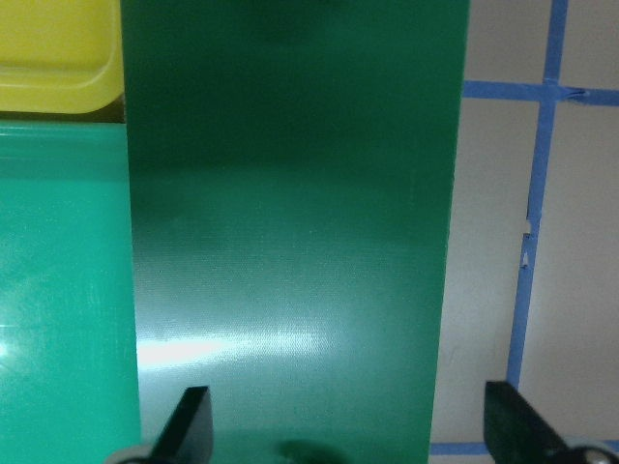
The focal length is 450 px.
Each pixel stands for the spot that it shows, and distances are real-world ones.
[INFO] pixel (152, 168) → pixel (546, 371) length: 29.0cm
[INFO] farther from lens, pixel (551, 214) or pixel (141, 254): Pixel (551, 214)
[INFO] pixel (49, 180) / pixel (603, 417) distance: 40.6cm
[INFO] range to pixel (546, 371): 31.3cm
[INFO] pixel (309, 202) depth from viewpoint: 20.9cm
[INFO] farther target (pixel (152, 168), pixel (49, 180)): Pixel (49, 180)
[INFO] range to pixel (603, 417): 32.4cm
